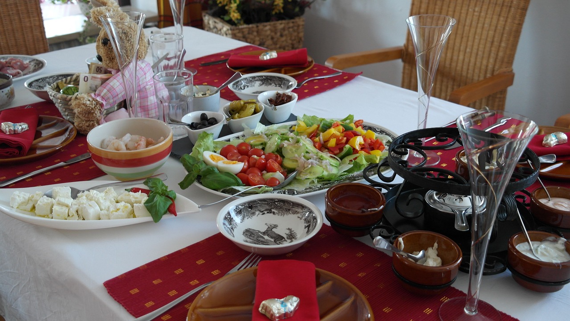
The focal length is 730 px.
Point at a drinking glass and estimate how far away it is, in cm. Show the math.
Location: (490, 186)
Endpoints: (468, 320), (500, 111)
Size in pixels = sqrt((500 - 468)**2 + (320 - 111)**2) = 211 px
True size ~ 23.3 cm
Depth = focal length * true size / size in pixels = 730 * 23.3 / 211 = 80.6 cm
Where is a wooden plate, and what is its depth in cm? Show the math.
Location: (243, 294)
Endpoints: (192, 303), (366, 300)
Size in pixels = sqrt((366 - 192)**2 + (303 - 300)**2) = 174 px
True size ~ 20.9 cm
Depth = focal length * true size / size in pixels = 730 * 20.9 / 174 = 87.7 cm
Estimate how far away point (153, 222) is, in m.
1.07
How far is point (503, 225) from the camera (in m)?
1.02
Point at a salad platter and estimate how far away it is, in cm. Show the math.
Location: (315, 185)
Endpoints: (197, 185), (396, 135)
Size in pixels = sqrt((396 - 197)**2 + (185 - 135)**2) = 205 px
True size ~ 32.3 cm
Depth = focal length * true size / size in pixels = 730 * 32.3 / 205 = 115.0 cm
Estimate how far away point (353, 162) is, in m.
1.19
